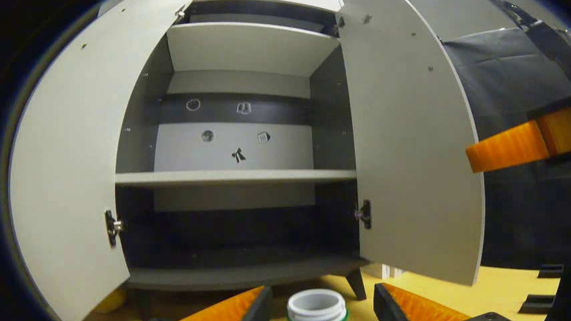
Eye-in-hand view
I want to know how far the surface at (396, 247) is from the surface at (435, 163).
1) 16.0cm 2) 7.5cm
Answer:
1)
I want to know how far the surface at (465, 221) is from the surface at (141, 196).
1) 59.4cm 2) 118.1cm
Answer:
1)
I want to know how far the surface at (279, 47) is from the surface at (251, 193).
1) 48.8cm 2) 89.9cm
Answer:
1)
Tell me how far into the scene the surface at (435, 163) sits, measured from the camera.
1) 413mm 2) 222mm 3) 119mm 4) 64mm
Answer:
2)
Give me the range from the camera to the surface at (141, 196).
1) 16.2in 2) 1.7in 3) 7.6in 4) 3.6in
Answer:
1)
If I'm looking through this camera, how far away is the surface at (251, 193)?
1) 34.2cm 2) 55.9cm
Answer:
2)
